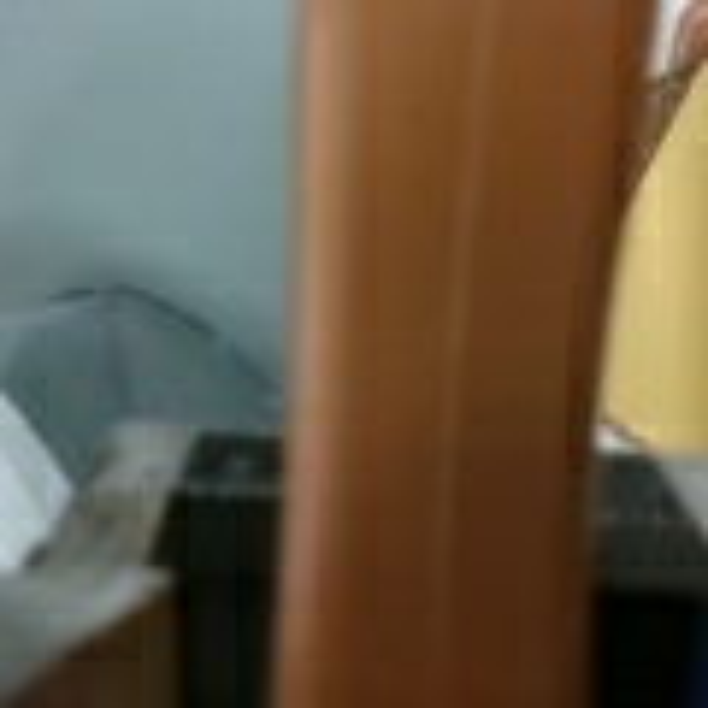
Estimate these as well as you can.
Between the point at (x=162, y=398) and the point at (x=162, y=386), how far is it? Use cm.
Estimated: 0.4 cm.
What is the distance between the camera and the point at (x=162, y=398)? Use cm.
Its depth is about 29.9 cm.
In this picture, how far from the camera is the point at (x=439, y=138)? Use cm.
Around 3.5 cm.
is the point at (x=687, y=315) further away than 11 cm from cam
Yep
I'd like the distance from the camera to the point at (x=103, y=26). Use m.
0.271 m, roughly.
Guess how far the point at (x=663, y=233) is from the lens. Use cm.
Maybe 15.2 cm.
